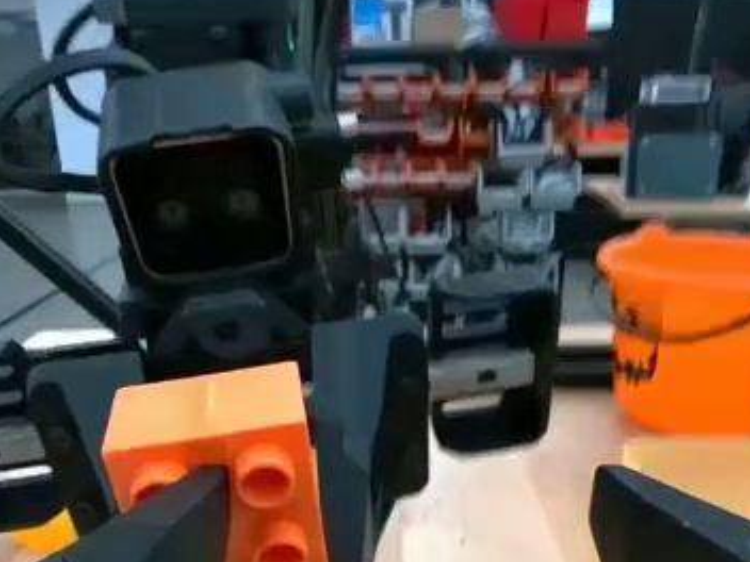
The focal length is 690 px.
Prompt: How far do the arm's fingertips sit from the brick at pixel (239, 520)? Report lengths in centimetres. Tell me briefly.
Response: The straight-line distance between the gripper tips and the brick at pixel (239, 520) is 2.8 centimetres.

